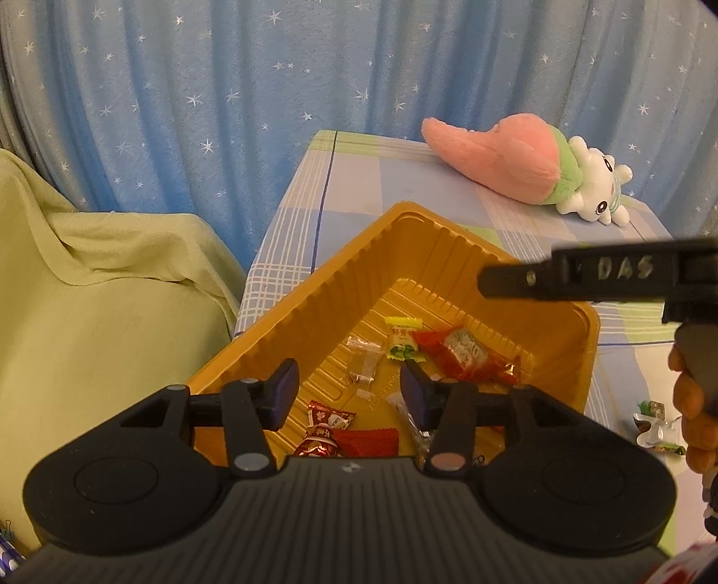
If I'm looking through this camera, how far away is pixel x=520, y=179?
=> Approximately 399 millimeters
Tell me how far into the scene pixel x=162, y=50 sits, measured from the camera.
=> Approximately 480 millimeters
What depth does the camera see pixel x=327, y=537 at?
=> Approximately 41 millimeters
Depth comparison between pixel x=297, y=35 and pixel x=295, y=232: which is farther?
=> Pixel x=297, y=35
